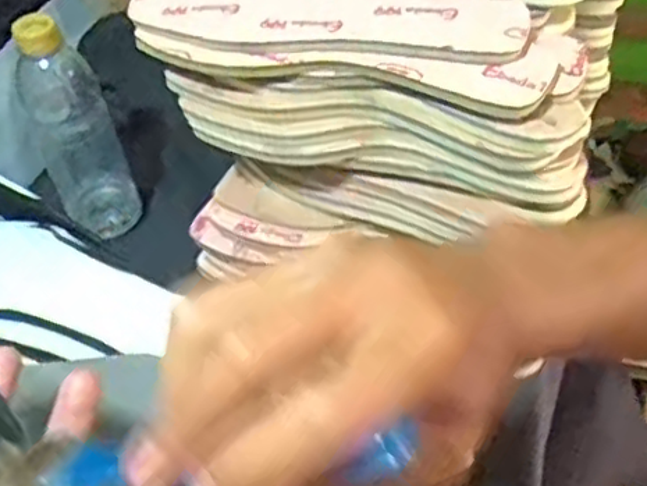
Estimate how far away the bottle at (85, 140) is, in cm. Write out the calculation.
Edges: (31, 12), (111, 239)
Physical span ≈ 18.5 cm
Apparent span = √((111 − 31)² + (239 − 12)²) = 241 px
Focal length ≈ 810 px
Depth = focal length × physical span ÷ apparent span = 810 × 18.5 ÷ 241 = 62.2 cm
